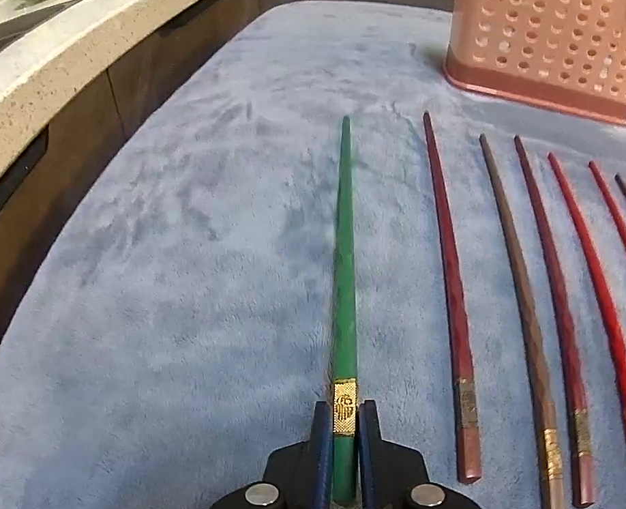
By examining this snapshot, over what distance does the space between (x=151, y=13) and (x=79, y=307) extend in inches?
12.12

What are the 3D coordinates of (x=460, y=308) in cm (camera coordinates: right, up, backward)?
(6.2, -2.2, -16.9)

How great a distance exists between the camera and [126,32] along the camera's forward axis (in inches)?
12.05

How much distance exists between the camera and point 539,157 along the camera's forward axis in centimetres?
25.2

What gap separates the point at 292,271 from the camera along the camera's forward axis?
18.6 centimetres

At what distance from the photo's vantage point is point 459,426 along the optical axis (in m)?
0.135

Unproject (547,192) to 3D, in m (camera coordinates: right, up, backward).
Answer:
(0.142, 0.042, -0.227)

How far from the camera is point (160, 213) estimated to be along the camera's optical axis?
0.216 meters

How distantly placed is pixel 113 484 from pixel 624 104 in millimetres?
454

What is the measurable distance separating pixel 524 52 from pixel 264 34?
0.260 m

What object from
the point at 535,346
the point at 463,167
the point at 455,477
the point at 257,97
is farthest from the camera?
the point at 257,97

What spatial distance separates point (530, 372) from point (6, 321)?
0.314 m

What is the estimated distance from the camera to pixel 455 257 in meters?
0.189

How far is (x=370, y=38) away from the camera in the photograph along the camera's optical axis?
38.9 cm

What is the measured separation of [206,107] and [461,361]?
246 mm

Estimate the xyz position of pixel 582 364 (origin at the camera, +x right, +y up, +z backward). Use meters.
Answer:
(0.118, -0.046, -0.152)

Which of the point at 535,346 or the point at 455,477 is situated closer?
the point at 455,477

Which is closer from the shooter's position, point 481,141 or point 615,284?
point 615,284

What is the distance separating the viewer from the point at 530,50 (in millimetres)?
278

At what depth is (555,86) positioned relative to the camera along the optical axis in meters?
0.293

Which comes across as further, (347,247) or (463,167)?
(463,167)

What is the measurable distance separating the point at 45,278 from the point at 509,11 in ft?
1.174

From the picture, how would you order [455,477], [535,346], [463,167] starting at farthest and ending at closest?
[463,167] → [535,346] → [455,477]
